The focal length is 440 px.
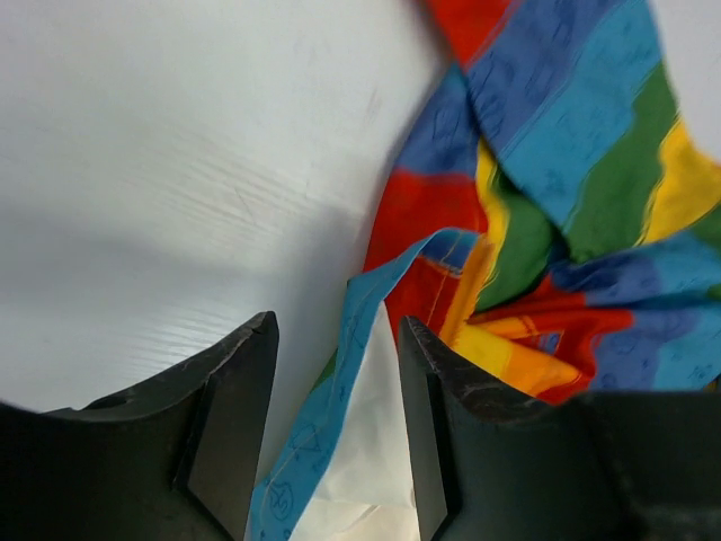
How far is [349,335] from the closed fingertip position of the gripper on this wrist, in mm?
33

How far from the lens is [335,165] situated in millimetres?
215

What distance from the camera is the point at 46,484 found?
0.047 meters

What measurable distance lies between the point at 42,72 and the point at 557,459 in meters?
0.194

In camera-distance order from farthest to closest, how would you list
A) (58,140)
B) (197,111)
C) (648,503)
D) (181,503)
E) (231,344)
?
1. (197,111)
2. (58,140)
3. (231,344)
4. (181,503)
5. (648,503)

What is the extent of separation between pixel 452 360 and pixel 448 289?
0.095m

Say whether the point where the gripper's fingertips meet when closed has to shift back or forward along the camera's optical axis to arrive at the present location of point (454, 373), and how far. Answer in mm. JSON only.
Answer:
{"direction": "back", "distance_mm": 57}

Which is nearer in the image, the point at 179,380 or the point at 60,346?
the point at 179,380

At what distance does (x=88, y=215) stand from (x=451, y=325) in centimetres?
15.7

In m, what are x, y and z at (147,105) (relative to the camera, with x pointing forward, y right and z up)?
(0.172, -0.080, 0.066)

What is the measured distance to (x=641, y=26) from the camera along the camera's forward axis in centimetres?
29.5

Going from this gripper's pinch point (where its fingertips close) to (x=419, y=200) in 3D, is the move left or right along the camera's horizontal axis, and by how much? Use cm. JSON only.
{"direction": "right", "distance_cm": 3.9}

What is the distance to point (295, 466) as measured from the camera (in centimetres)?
18.4

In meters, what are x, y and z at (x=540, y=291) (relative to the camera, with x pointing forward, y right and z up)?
(0.258, 0.110, -0.010)

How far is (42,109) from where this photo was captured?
15.7 cm

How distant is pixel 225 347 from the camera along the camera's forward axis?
4.41 inches

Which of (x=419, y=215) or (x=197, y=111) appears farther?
(x=419, y=215)

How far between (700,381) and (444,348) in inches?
12.33

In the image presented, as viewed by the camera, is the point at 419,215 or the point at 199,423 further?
the point at 419,215

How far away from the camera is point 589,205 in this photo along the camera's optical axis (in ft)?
0.862

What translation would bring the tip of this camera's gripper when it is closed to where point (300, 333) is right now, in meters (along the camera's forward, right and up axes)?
(0.074, -0.021, -0.013)

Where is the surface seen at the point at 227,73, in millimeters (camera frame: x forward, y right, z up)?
(184, -52, 84)

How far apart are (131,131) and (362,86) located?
10.6 cm

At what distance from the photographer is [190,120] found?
0.593 ft

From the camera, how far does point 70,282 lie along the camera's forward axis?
0.171 metres

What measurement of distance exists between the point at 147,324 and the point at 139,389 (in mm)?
112

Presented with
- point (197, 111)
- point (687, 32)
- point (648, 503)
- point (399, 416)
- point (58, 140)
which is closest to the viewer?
point (648, 503)
